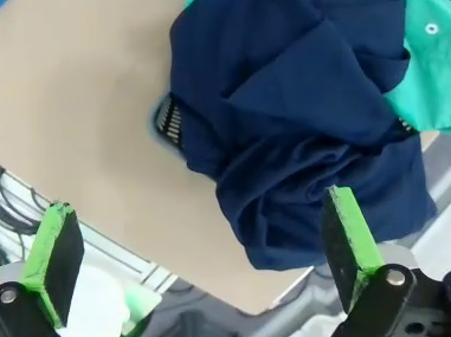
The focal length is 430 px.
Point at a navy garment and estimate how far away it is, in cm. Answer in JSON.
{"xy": [289, 53], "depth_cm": 26.3}
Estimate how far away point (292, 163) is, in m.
0.307
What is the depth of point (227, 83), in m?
0.282
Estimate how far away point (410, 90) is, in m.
0.321
